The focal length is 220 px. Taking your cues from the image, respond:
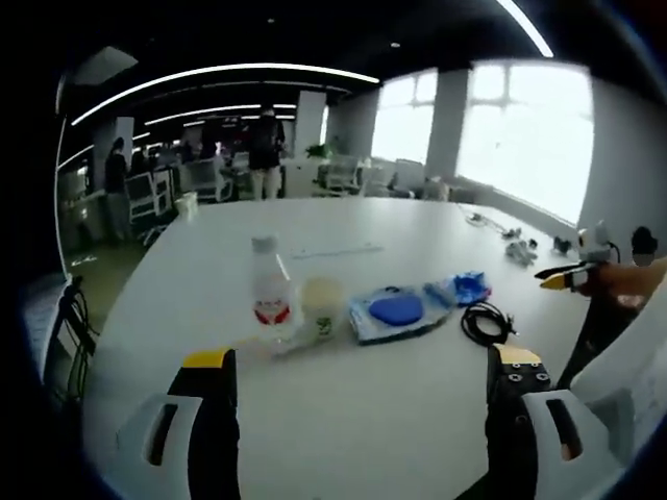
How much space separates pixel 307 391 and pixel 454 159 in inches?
120.12

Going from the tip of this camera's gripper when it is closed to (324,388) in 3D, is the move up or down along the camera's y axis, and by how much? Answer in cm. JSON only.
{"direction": "down", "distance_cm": 12.1}

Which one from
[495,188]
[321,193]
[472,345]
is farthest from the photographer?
[321,193]

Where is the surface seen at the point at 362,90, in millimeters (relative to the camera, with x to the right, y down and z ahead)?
(167, -4015, 4223)

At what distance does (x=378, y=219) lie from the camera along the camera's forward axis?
0.900 metres

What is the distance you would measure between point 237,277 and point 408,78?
4.319 meters

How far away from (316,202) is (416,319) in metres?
0.809

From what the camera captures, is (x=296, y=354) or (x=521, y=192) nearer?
(x=296, y=354)

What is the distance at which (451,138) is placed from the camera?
8.146 feet

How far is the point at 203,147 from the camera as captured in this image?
2237 millimetres

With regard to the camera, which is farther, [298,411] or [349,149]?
[349,149]

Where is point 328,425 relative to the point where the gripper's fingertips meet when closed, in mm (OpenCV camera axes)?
(-28, 148, 79)

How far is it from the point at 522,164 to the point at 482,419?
2.566 metres

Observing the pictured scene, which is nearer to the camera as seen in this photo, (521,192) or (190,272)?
(190,272)

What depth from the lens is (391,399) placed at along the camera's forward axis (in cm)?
24.3

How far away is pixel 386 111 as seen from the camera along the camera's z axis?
3.711 meters

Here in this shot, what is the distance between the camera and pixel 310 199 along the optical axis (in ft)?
3.529

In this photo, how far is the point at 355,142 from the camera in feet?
15.954

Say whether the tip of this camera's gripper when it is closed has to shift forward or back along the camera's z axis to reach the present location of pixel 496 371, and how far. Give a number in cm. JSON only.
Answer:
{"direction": "back", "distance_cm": 4.6}

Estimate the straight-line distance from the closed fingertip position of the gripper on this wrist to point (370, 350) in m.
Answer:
0.217

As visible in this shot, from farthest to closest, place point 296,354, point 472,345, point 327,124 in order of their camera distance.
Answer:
point 327,124
point 472,345
point 296,354

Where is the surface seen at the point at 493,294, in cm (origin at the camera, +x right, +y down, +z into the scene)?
(35.9, 9.7, 48.9)

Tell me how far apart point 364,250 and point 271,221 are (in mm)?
367

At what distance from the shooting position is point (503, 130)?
1.808 m

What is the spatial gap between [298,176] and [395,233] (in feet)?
8.830

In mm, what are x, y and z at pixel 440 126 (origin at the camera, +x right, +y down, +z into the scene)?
(1209, -1850, 2582)

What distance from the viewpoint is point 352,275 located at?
0.505 meters
